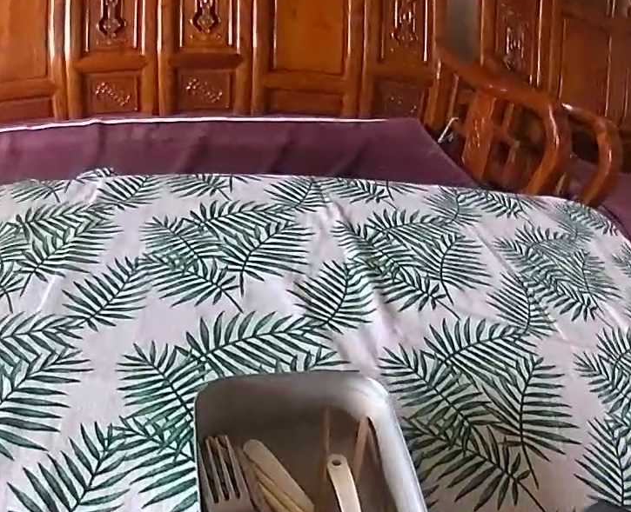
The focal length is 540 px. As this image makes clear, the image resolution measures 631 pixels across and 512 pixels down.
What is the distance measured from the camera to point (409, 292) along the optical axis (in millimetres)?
516

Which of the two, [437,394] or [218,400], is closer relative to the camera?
[218,400]

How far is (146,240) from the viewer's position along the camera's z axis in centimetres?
53.5

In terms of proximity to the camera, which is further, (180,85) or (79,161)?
(180,85)

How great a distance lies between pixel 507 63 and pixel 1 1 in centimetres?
128.4

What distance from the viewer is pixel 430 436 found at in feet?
1.208

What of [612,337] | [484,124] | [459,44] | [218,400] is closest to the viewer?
[218,400]

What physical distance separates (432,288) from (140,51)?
0.968 metres

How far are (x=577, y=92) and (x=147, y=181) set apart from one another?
129.1cm

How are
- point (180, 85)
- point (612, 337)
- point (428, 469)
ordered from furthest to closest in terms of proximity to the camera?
1. point (180, 85)
2. point (612, 337)
3. point (428, 469)

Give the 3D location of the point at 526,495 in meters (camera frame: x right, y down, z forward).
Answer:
(0.157, 0.161, 0.335)

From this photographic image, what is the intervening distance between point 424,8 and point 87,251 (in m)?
1.113

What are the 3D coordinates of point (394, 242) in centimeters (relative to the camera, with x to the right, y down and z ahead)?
(8.8, -1.7, 59.6)

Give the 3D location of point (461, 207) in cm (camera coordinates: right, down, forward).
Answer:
(19.7, -7.1, 70.6)

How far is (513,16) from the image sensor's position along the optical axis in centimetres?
130.2

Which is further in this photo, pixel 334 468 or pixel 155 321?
pixel 155 321

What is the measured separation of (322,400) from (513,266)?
1.173 ft

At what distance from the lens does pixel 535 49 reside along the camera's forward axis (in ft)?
4.376

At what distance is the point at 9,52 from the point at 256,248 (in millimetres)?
1000

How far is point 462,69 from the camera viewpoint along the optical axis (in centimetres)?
116.6

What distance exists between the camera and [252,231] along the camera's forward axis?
1.872ft

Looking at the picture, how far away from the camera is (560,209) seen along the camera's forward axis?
783mm

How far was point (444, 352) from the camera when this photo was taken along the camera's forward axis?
1.479 feet
